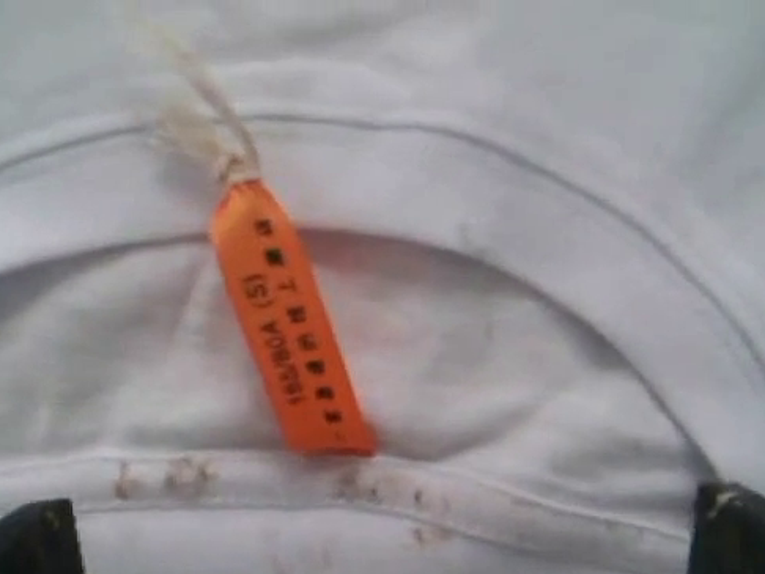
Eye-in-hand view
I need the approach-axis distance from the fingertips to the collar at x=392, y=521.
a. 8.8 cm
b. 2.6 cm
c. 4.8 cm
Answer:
b
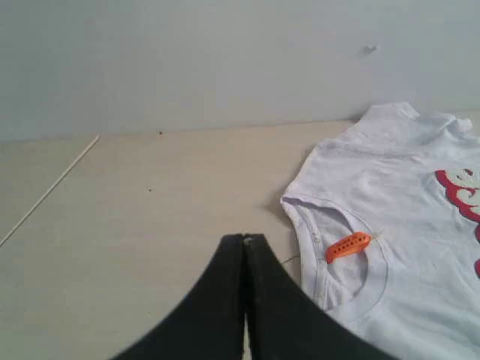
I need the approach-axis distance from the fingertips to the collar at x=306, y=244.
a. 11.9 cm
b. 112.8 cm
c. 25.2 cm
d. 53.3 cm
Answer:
c
